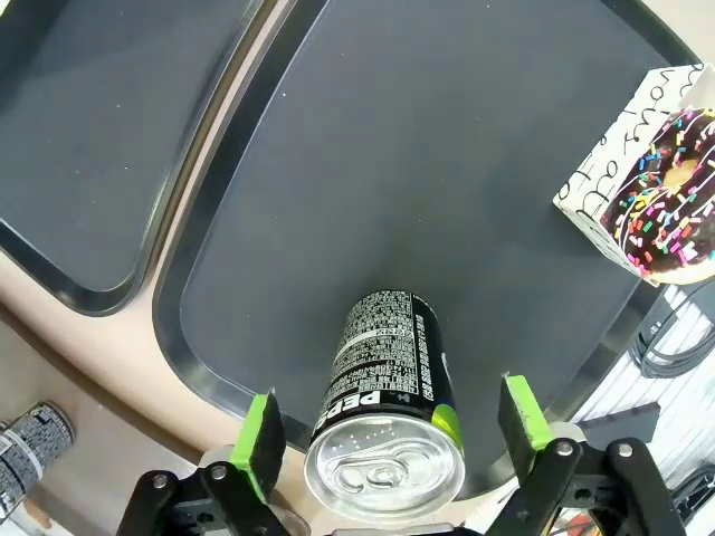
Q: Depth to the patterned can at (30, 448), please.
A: Approx. 22.5cm.
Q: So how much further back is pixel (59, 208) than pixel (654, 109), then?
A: Approx. 6.8cm.
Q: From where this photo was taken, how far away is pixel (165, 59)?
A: Approx. 18.8cm.
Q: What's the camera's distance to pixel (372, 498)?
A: Approx. 11.4cm.
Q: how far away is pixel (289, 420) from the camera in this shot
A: Approx. 25.2cm.
